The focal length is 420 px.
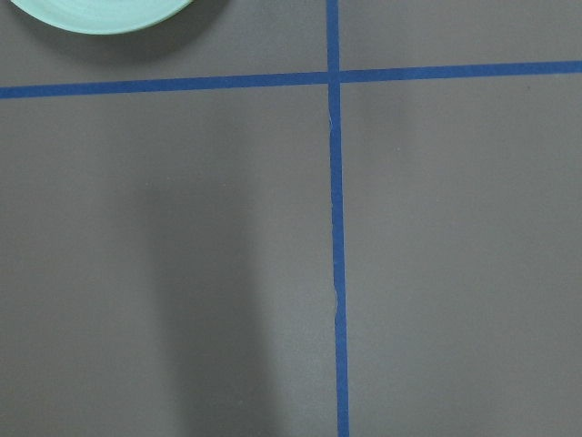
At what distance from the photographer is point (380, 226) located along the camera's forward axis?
1.211 ft

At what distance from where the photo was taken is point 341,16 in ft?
1.173

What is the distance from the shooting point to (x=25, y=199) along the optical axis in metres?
0.377

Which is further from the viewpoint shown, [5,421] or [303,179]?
[5,421]

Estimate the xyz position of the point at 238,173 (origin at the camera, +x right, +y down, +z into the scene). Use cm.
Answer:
(-4.6, -3.8, 37.0)

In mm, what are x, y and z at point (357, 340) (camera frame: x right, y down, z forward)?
(60, 111, 377)

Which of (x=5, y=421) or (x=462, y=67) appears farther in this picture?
(x=5, y=421)

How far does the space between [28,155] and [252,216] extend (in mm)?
208

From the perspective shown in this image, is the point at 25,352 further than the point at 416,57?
Yes

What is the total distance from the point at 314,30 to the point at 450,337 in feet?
0.964

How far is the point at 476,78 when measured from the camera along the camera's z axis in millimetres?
357

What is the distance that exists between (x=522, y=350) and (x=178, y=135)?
0.359 m

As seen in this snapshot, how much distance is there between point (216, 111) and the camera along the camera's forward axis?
36.6cm

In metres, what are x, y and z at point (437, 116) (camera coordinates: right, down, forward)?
(0.126, -0.087, 0.361)

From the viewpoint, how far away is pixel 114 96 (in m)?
0.368

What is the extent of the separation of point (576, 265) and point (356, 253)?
0.633 ft

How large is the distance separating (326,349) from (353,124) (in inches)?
7.92

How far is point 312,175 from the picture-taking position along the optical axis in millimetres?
368

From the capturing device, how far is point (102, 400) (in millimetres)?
389

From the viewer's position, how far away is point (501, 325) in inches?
14.64

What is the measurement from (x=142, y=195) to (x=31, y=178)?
0.334 ft
